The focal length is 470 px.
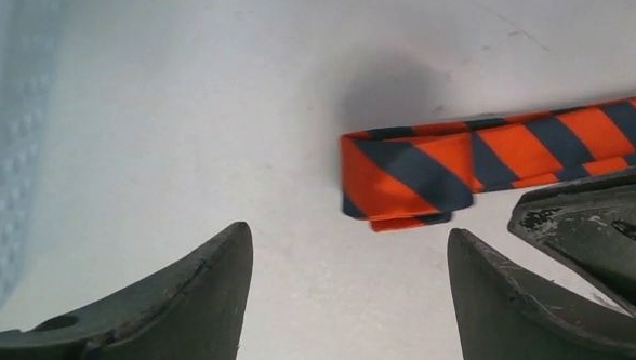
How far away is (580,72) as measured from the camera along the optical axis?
10.79 inches

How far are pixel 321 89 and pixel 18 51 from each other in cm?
13.1

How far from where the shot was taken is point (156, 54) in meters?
0.224

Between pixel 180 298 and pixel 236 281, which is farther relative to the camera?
pixel 236 281

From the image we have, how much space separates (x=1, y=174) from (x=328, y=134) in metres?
0.143

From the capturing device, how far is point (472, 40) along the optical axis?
0.836ft

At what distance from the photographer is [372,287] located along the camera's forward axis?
0.917ft

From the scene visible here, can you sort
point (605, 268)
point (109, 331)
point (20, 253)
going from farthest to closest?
point (20, 253) → point (605, 268) → point (109, 331)

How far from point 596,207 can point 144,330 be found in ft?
0.469

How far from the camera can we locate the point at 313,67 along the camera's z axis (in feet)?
0.789

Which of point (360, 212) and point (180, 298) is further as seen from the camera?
point (360, 212)

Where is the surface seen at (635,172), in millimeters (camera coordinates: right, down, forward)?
(110, -3, 152)

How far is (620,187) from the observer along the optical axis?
14.9 centimetres

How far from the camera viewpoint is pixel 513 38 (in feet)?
0.852

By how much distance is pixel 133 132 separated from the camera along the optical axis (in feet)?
0.756

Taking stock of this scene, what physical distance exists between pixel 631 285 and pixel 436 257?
0.136 metres

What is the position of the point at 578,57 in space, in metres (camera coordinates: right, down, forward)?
(0.159, -0.075, 0.271)

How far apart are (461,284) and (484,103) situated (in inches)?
6.54

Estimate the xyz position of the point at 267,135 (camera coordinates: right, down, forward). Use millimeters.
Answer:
(-25, -23, 244)

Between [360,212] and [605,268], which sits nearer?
[605,268]

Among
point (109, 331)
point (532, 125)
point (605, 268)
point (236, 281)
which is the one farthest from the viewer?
point (532, 125)

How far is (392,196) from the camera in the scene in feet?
0.729

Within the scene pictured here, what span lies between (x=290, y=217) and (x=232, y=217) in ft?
0.102
